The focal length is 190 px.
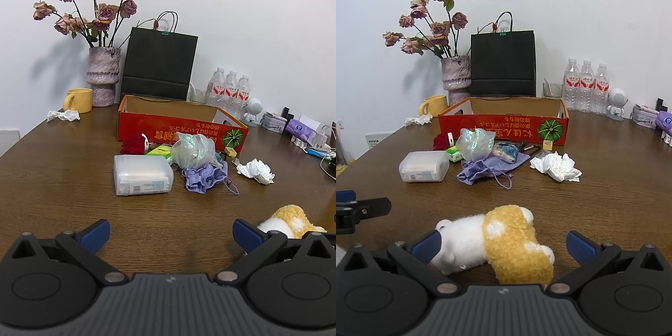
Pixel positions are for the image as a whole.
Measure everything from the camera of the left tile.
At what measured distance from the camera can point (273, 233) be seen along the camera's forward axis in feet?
0.293

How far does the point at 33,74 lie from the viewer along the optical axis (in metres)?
0.676

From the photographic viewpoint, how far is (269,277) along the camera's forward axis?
0.052 metres

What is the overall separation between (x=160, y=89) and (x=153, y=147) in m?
0.357

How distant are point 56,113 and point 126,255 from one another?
0.522 metres

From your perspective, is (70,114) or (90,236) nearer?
(90,236)

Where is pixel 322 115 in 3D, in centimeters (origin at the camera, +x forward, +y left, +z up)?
(91.8, -99.3, 34.9)

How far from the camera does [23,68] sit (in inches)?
25.53

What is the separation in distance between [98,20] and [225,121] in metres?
0.544

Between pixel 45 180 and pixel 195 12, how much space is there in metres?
0.844

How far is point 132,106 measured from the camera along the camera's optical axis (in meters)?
0.621

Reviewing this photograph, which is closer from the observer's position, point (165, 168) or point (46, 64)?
point (165, 168)

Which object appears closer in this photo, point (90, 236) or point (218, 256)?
point (90, 236)

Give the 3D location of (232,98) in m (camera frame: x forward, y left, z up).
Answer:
(0.801, -0.291, 0.316)

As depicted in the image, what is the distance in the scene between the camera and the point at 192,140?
339 millimetres

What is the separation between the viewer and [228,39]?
70.1 centimetres

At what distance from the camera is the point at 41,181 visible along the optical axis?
0.279 m
